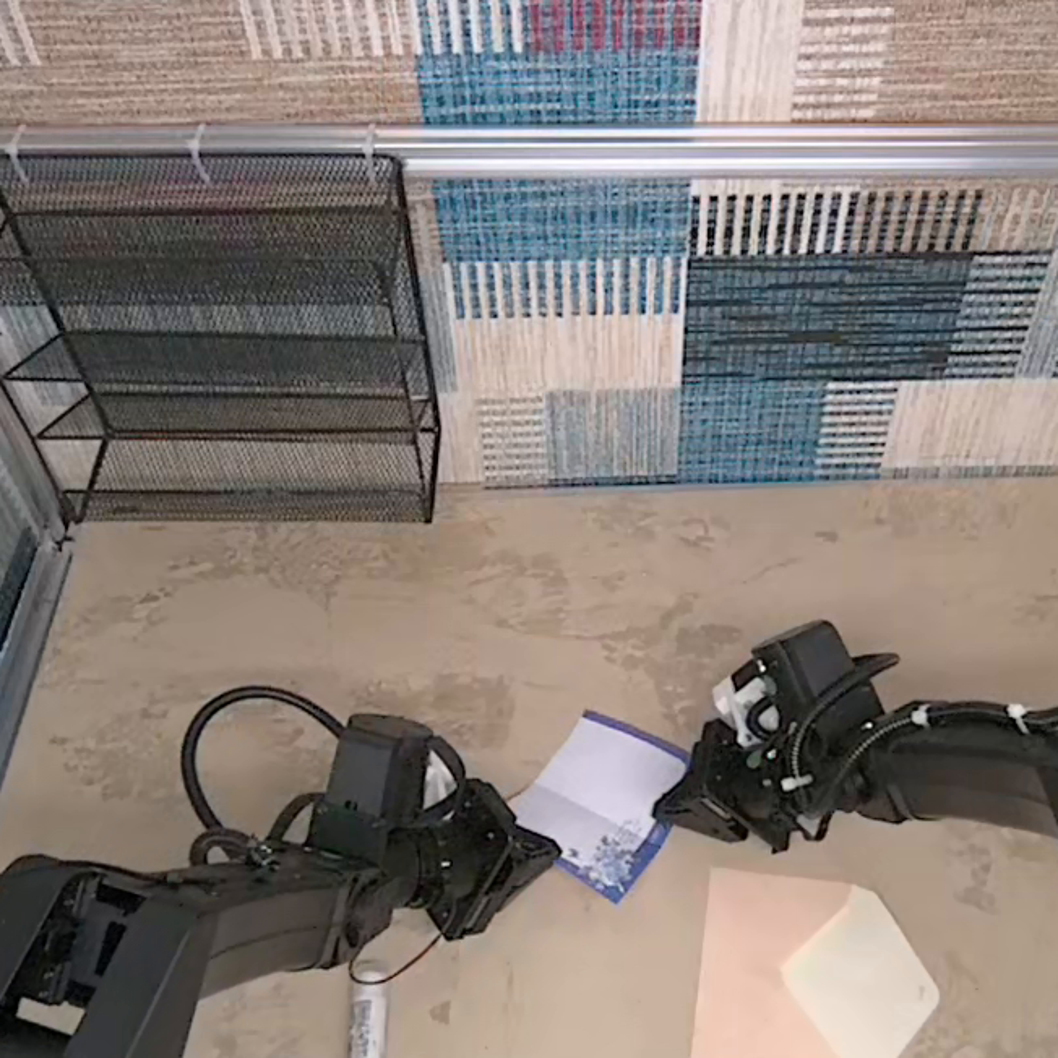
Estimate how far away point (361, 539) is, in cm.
120.4
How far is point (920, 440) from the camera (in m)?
1.233
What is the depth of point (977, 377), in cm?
117.4
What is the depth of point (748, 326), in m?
1.125
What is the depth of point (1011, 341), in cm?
114.3
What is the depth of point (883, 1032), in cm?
88.7
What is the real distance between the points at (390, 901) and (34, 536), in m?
0.711
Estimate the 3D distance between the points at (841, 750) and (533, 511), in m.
0.510
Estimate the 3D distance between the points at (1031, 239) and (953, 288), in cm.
7.5
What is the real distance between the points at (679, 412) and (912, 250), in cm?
26.4
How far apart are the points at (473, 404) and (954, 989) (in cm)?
67.2
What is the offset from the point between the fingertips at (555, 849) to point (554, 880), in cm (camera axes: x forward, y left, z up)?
-1.1, 0.1, -2.1
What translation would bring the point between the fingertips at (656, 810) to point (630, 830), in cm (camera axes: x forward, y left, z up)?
-0.6, 2.1, -1.5
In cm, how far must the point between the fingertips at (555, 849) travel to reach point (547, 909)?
4.9
